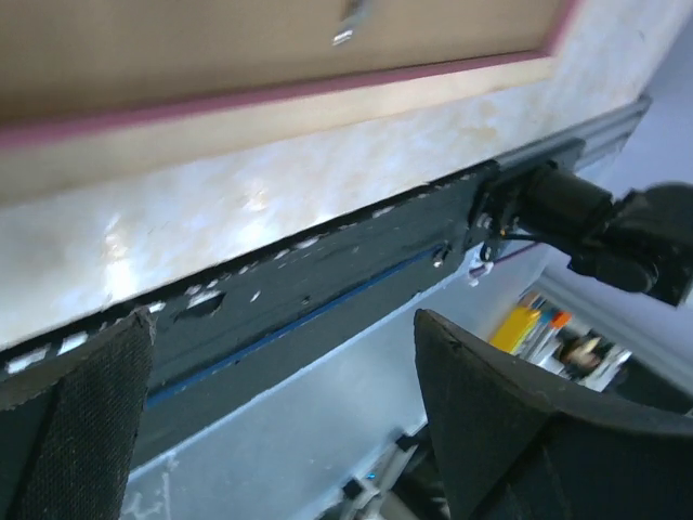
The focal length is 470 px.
Test item: indicate whether the brown backing board near (36, 59) is located left or right of the gripper.
=> left
how far ahead along the gripper direction is the brown backing board near (36, 59)
In mm, please.
=> about 28 mm
